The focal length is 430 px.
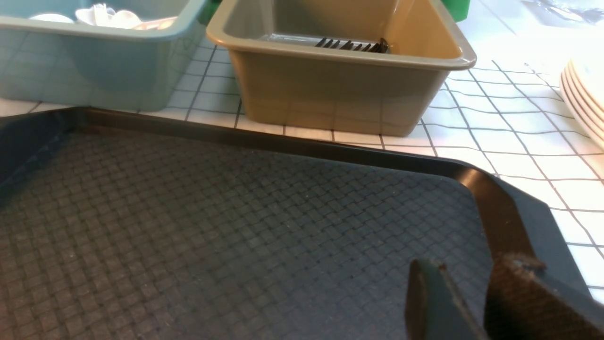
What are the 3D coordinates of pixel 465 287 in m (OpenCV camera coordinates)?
(0.105, 0.074, 0.289)

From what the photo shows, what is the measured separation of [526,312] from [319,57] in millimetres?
295

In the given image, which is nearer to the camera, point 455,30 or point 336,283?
point 336,283

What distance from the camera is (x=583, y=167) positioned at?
0.41 metres

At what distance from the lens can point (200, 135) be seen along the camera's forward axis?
0.40 meters

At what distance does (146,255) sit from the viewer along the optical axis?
0.946 feet

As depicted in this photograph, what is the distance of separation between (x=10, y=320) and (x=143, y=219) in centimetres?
9.9

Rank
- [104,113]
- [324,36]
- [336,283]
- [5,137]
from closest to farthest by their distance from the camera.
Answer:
1. [336,283]
2. [5,137]
3. [104,113]
4. [324,36]

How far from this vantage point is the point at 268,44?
354mm

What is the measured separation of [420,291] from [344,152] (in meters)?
0.30

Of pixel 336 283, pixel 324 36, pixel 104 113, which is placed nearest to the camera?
pixel 336 283

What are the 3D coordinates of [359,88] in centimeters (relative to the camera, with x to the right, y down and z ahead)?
(4.4, -8.1, 38.6)

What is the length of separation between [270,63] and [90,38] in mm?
147

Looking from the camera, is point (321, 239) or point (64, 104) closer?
point (321, 239)

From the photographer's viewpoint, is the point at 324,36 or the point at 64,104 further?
the point at 324,36

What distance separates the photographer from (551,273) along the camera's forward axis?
0.887 ft

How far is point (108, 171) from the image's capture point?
351 mm

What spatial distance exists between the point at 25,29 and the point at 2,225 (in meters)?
0.16

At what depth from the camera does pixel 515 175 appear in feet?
1.30

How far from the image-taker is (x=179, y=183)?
347mm

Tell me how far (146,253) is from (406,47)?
40.6 centimetres

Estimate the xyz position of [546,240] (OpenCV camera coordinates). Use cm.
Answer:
(16.0, 4.2, 29.3)

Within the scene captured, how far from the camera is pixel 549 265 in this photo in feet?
0.90
